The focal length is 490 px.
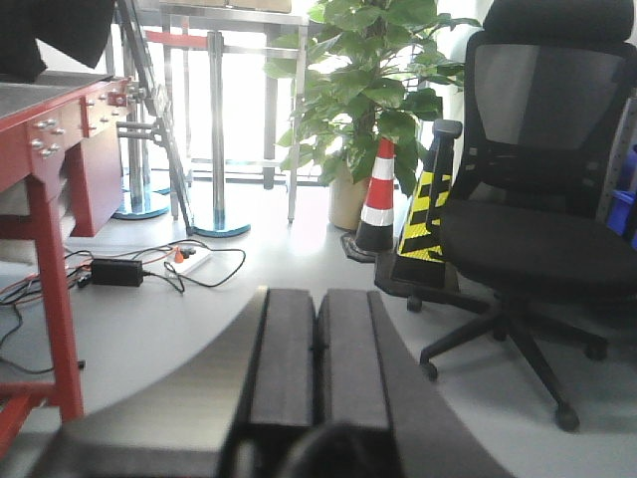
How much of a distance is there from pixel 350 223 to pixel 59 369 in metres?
1.490

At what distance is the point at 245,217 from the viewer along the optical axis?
234.9cm

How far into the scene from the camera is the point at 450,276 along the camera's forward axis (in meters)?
1.865

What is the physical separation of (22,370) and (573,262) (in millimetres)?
1418

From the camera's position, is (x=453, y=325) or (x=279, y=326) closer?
(x=279, y=326)

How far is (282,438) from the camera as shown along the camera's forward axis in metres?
0.071

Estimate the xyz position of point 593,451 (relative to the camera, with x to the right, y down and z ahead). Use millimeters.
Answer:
(685, 571, 1182)

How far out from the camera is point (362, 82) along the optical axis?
77.26 inches

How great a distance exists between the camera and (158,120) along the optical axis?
1.595m

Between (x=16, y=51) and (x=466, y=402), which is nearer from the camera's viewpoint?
(x=16, y=51)

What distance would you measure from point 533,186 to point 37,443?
4.967ft

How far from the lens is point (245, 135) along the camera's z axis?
2.800m

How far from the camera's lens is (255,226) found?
2317 mm

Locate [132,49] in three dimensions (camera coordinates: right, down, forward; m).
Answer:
(-0.483, -0.454, 1.358)

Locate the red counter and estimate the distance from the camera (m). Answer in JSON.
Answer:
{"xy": [60, 123], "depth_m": 0.896}

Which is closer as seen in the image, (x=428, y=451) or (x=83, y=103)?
(x=428, y=451)

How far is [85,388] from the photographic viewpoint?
127.6cm

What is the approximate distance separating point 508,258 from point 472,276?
9.6 cm
